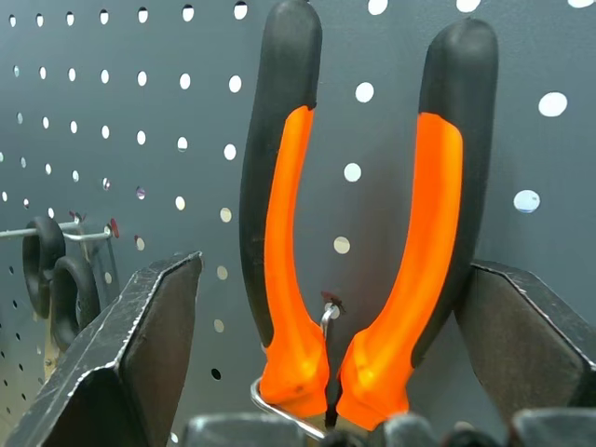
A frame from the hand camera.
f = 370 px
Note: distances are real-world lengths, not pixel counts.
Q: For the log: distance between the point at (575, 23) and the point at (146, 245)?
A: about 16.9 centimeters
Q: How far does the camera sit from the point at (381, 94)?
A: about 11.2 centimeters
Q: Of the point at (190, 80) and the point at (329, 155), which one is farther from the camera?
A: the point at (190, 80)
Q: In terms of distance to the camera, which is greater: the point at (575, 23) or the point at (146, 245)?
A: the point at (146, 245)
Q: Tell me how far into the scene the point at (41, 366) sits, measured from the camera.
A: about 23.3 centimeters
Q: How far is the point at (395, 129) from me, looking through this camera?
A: about 11.2 centimeters
